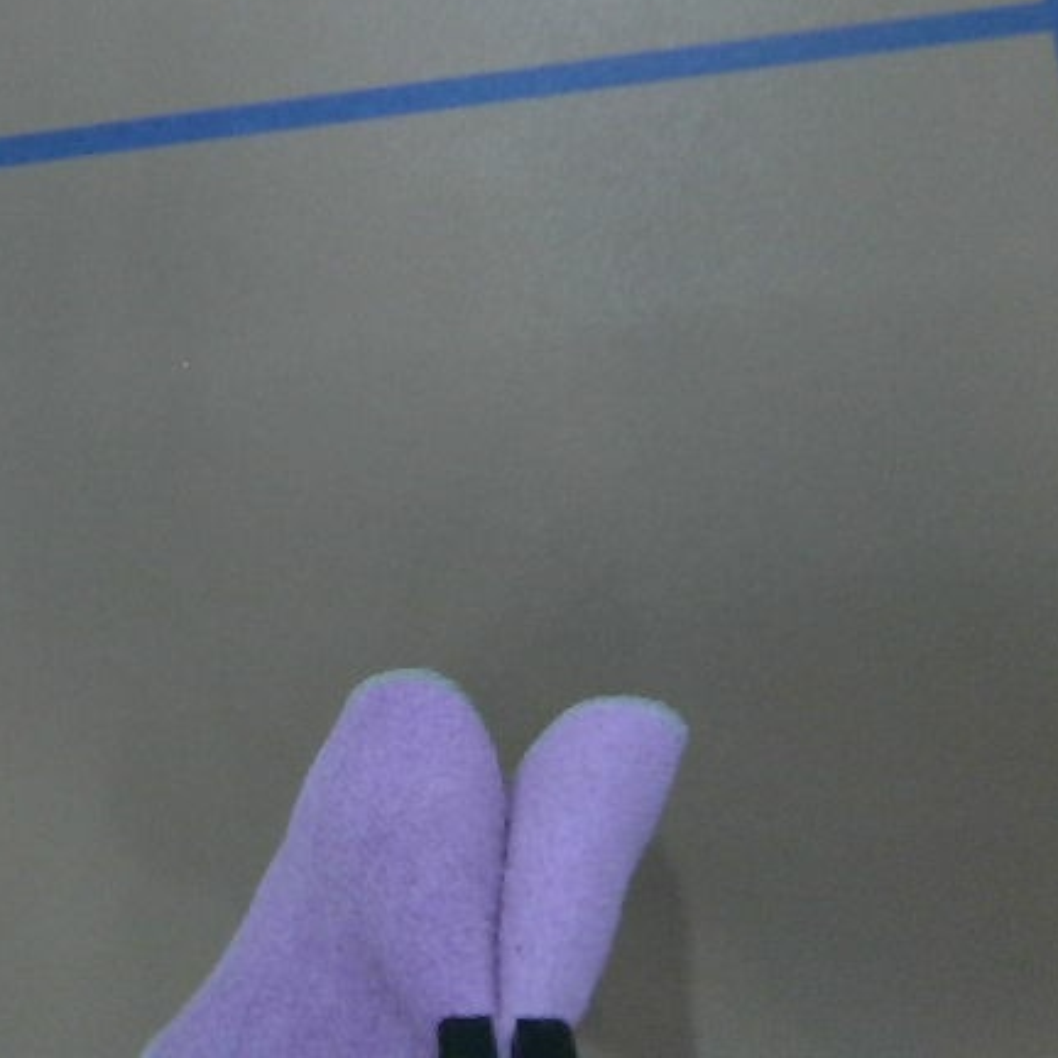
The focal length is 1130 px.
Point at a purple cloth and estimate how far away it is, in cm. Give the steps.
Location: (371, 936)
Edge pixels: (292, 816), (591, 990)
Span in the image = sqrt((591 - 292)^2 + (990 - 816)^2) = 346 px
Actual span ≈ 6.2 cm
Depth = focal length * actual span / span in the image = 1130 * 6.2 / 346 = 20.2 cm
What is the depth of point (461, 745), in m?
0.21
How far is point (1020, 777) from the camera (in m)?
0.31
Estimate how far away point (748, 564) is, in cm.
32.1
